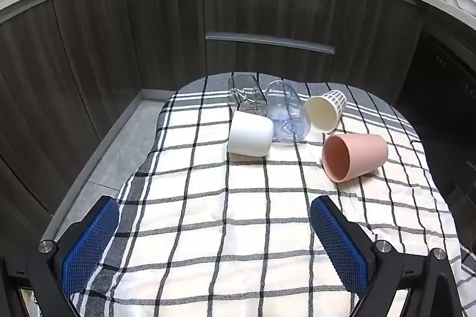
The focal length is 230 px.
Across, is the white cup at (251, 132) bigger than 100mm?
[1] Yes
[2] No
[2]
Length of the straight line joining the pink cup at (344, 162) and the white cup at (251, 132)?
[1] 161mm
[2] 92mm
[1]
